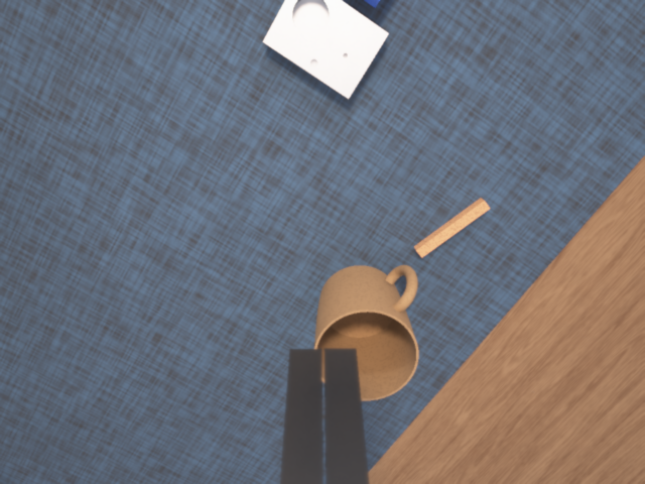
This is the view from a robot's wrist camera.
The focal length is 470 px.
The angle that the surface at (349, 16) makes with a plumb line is 90°.
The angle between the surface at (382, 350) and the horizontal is 88°.
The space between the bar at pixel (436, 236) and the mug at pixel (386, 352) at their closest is 2 cm.
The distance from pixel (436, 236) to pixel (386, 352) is 13 cm.
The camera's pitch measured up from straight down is 19°.
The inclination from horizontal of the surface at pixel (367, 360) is 89°.
